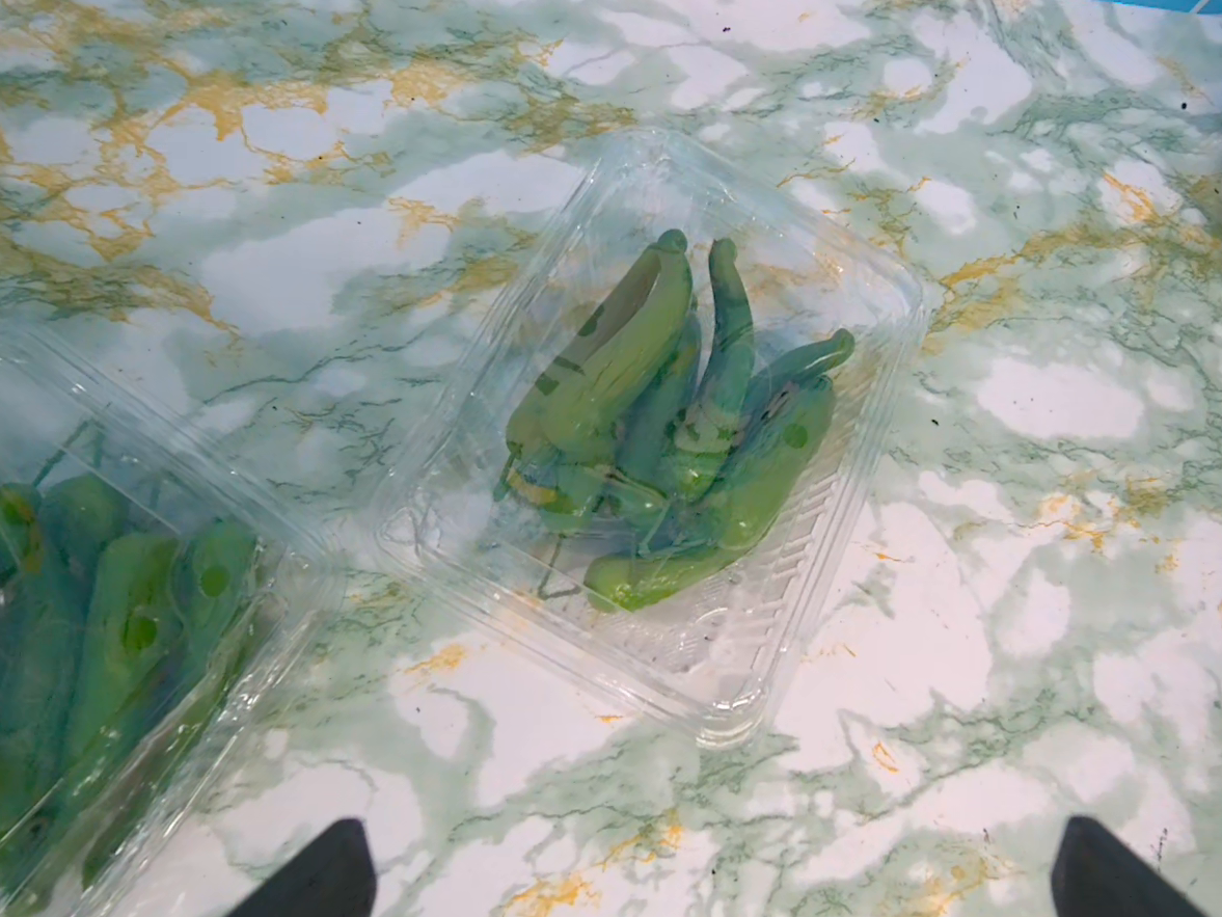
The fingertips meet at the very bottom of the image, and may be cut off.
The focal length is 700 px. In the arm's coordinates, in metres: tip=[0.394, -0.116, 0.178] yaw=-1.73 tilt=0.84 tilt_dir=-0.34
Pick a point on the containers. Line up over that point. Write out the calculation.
Containers: at (750, 696)
Spot straight below the gripper: (606, 784)
Offset right in the image ~ 0.053 m
Offset up in the image ~ 0.029 m
Image right, in the arm's axes = (cos(yaw), sin(yaw)) = (cos(-1.73), sin(-1.73)) = (-0.159, -0.987)
Image up, in the arm's axes = (-sin(yaw), cos(yaw)) = (0.987, -0.159)
Move = offset right * image right + offset up * image up = 0.053 * (-0.159, -0.987) + 0.029 * (0.987, -0.159) = (0.020, -0.057) m
Goal = tip + move = (0.394, -0.116) + (0.020, -0.057) = (0.414, -0.173) m
Distance to move = sqrt(0.020**2 + (-0.057)**2) = 0.060 m
Lined up before the move (within 0.02 m)? 0.060 >= 0.02, so no
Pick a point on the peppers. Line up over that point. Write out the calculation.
Peppers: at (640, 435)
Spot straight below the gripper: (606, 784)
Offset right in the image ~ 0.005 m
Offset up in the image ~ 0.110 m
Image right, in the arm's axes = (cos(yaw), sin(yaw)) = (cos(-1.73), sin(-1.73)) = (-0.159, -0.987)
Image up, in the arm's axes = (-sin(yaw), cos(yaw)) = (0.987, -0.159)
Move = offset right * image right + offset up * image up = 0.005 * (-0.159, -0.987) + 0.110 * (0.987, -0.159) = (0.108, -0.022) m
Goal = tip + move = (0.394, -0.116) + (0.108, -0.022) = (0.502, -0.138) m
Distance to move = sqrt(0.108**2 + (-0.022)**2) = 0.110 m
Lined up before the move (within 0.02 m)? 0.110 >= 0.02, so no
